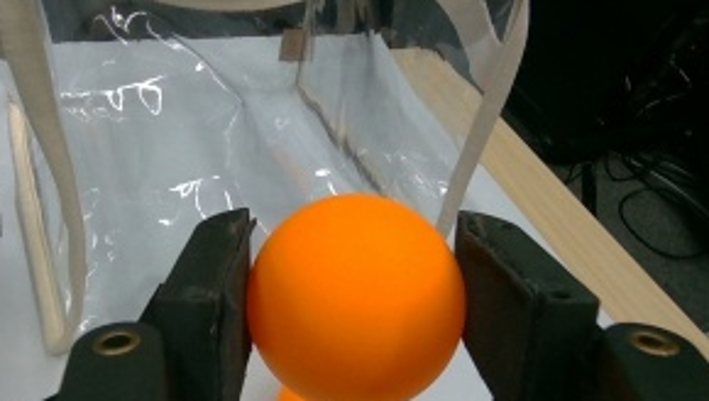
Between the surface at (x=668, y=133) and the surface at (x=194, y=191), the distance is 187.7 centimetres.
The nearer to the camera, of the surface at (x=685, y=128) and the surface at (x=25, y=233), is the surface at (x=25, y=233).
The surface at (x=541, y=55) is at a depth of 152.3 centimetres.
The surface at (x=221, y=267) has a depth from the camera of 7.9 centimetres.
